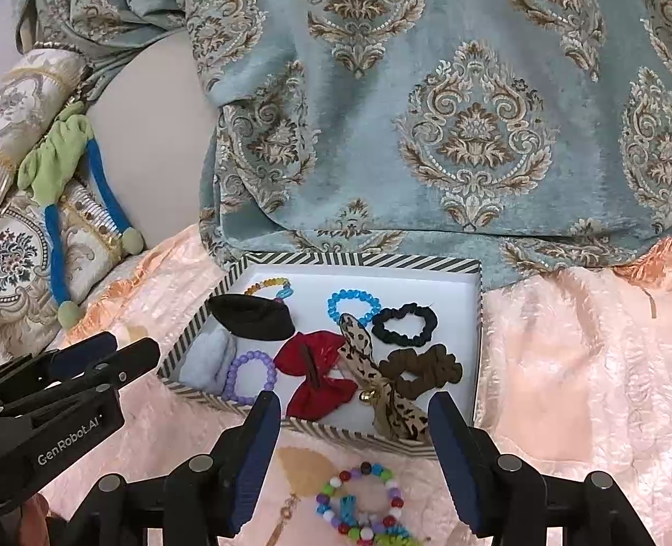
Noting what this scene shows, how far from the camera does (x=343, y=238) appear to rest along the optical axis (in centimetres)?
47.3

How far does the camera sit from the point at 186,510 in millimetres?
53

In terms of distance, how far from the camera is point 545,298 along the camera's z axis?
323 mm

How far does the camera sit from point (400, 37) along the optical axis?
0.378 meters

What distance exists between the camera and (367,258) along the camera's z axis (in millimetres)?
410

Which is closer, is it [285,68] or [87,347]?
[87,347]

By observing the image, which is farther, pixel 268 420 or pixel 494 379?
pixel 494 379

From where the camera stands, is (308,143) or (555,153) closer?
(555,153)

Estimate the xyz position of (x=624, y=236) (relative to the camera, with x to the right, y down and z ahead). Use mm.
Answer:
(407, -70, 331)

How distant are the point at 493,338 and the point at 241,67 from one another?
0.528 metres

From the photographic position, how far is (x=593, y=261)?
1.055ft

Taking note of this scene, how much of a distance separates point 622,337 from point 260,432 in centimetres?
36.3

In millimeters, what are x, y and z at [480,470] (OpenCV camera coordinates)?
(36, 48, 65)

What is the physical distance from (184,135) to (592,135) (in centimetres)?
70.3

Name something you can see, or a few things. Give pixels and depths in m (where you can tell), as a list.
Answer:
- multicoloured bead bracelet (360,502)
- gold leaf earring (304,476): 0.235 m
- pink cloth (585,395): 0.225 m
- striped box (478,343): 0.278 m

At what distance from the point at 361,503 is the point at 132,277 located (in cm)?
62.6

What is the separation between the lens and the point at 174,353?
13.70 inches

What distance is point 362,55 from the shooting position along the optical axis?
0.397m
